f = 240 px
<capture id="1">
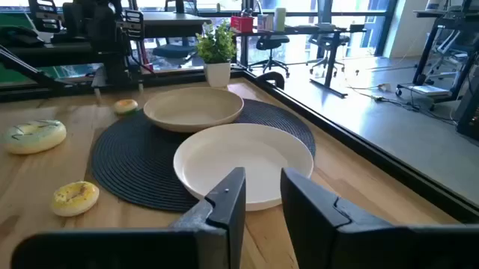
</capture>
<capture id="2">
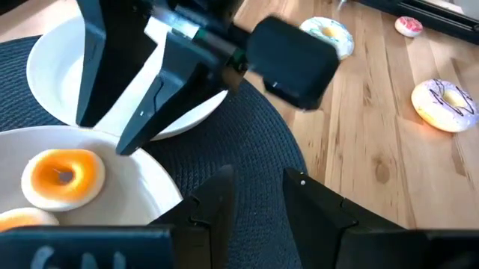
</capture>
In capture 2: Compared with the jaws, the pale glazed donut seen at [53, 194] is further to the left in the image.
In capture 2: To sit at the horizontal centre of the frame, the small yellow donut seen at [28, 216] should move right.
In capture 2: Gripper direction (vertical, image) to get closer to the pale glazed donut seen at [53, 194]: down.
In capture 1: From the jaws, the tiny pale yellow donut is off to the left as seen in the photo.
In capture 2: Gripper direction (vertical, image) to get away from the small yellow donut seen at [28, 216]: up.
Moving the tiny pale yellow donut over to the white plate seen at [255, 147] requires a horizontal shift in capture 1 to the right.
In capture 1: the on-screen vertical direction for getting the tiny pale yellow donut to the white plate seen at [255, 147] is up
